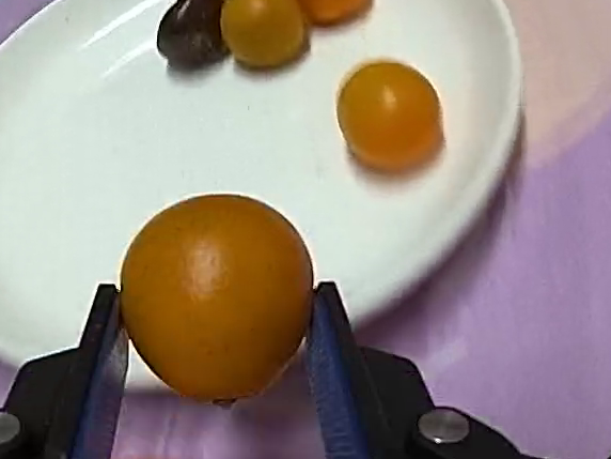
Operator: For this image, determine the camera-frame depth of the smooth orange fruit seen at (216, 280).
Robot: Close to 107 mm.
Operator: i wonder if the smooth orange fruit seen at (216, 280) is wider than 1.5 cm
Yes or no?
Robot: yes
